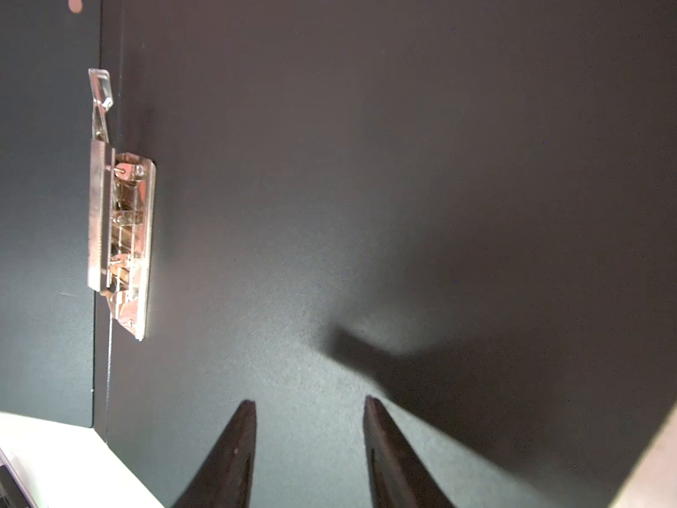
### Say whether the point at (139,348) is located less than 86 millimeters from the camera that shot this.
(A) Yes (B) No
B

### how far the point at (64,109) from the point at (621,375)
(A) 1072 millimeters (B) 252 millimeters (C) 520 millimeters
B

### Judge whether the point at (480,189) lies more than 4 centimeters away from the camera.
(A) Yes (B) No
A

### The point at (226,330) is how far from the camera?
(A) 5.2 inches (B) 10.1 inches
A

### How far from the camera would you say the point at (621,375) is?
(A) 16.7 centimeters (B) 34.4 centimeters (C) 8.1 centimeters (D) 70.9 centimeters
C

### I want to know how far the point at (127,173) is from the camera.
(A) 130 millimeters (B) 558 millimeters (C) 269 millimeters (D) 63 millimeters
A

